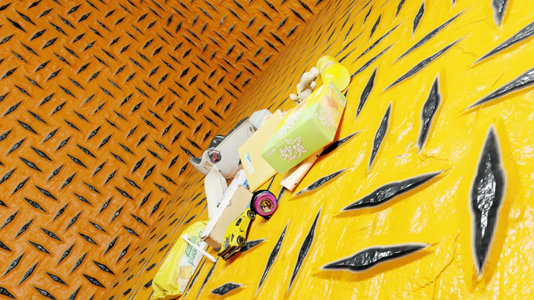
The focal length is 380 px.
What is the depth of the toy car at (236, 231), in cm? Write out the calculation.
Edges: (245, 209), (228, 259)
True span across the line of sight: about 12.2 cm
Span in the image = sqrt((245 - 228)^2 + (259 - 209)^2) = 53 px
Depth = focal length * true span / span in the image = 380 * 12.2 / 53 = 87.5 cm
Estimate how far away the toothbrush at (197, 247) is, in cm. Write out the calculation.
Edges: (183, 234), (214, 262)
True span across the line of sight: about 11.1 cm
Span in the image = sqrt((214 - 183)^2 + (262 - 234)^2) = 42 px
Depth = focal length * true span / span in the image = 380 * 11.1 / 42 = 100.4 cm
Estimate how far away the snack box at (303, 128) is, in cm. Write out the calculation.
Edges: (267, 162), (345, 96)
True span across the line of sight: about 23.1 cm
Span in the image = sqrt((345 - 267)^2 + (162 - 96)^2) = 102 px
Depth = focal length * true span / span in the image = 380 * 23.1 / 102 = 86.1 cm
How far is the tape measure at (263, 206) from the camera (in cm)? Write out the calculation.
Edges: (252, 196), (276, 210)
True span across the line of sight: about 6.0 cm
Span in the image = sqrt((276 - 252)^2 + (210 - 196)^2) = 28 px
Depth = focal length * true span / span in the image = 380 * 6.0 / 28 = 81.4 cm
